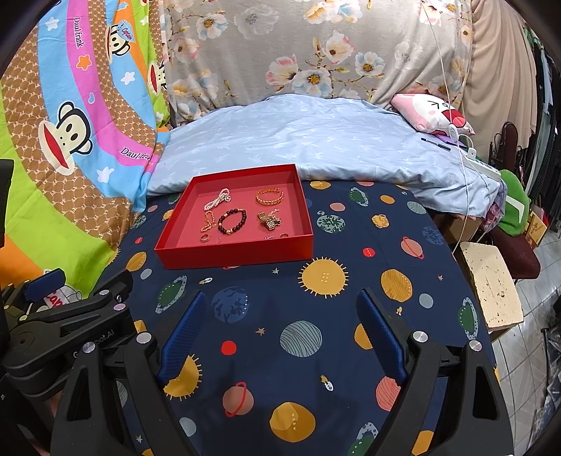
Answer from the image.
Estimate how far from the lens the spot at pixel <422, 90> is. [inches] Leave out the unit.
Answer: 32.2
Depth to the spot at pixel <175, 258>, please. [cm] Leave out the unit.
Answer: 30.4
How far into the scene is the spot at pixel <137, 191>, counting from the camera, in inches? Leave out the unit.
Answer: 18.2
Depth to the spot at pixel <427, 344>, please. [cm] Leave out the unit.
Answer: 6.3
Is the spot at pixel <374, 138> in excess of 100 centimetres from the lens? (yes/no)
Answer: no
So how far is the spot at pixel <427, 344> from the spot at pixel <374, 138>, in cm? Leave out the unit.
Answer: 74.3
